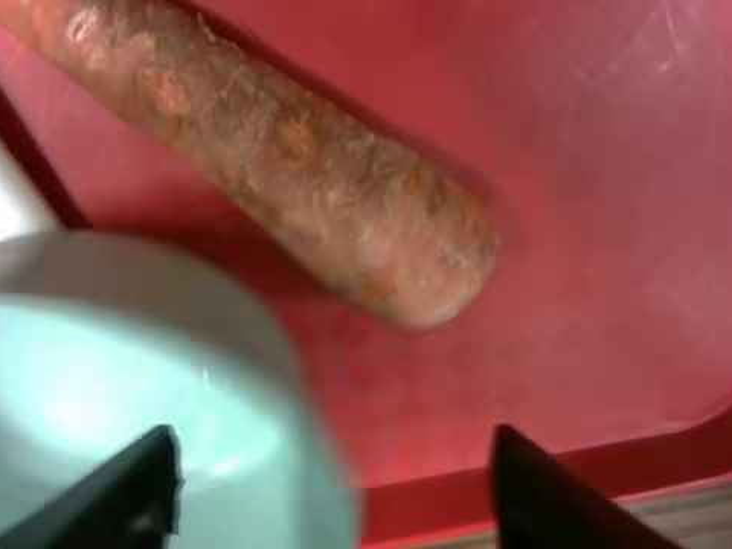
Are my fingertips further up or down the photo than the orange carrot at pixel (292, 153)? down
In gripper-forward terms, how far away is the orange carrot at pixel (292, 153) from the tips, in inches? 1 inch
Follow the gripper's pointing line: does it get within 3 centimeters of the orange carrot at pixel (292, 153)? no
